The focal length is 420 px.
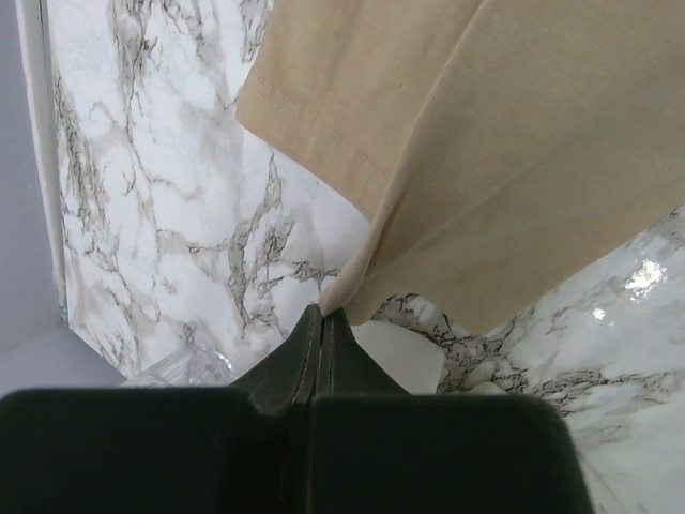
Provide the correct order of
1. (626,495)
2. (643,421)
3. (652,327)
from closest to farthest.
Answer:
(652,327)
(643,421)
(626,495)

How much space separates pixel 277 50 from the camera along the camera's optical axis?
201mm

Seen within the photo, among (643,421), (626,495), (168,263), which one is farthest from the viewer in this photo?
(168,263)

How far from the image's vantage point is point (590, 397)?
21.5 cm

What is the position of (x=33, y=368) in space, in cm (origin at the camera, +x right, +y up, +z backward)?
(-36.7, -12.6, -48.7)

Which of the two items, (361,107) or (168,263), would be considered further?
(168,263)

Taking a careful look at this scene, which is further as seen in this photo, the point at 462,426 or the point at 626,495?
the point at 626,495

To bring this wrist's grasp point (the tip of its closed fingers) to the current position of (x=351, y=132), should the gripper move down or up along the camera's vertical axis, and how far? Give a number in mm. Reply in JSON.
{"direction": "up", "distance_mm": 83}

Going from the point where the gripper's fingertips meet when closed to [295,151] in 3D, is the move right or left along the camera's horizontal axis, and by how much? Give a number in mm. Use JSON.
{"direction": "left", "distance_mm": 20}

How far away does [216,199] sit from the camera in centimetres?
28.3

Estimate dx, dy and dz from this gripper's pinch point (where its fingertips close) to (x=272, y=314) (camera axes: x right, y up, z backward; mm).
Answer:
(-47, -19, -158)

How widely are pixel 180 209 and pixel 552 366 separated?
0.263m

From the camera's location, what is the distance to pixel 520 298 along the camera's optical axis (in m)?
0.209

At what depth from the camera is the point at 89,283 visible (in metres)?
0.426

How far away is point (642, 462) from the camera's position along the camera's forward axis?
21.7 cm

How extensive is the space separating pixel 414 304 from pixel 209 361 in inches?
8.35

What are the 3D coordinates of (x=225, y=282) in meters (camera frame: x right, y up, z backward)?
(-0.091, -0.015, -0.318)

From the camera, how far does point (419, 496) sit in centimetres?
2.8

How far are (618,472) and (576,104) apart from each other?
19.8cm

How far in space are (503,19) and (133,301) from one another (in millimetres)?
380

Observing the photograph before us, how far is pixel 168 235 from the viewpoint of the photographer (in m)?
0.326

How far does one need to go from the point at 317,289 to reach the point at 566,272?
0.482 feet

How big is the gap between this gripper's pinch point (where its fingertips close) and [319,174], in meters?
0.101

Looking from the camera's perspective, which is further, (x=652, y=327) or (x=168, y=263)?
(x=168, y=263)

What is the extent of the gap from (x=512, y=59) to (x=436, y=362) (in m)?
0.159

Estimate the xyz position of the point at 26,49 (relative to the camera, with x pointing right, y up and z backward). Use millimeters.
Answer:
(-242, 161, -314)

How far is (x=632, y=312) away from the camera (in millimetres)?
187
